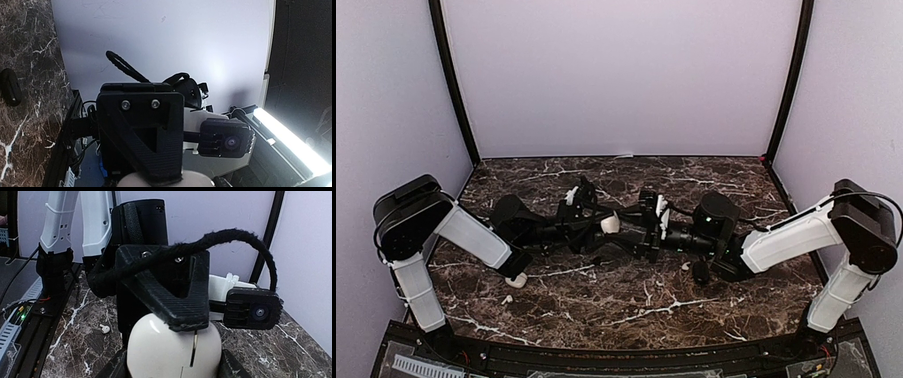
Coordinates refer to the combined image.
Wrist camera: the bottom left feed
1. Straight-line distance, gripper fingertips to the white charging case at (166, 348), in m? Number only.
0.020
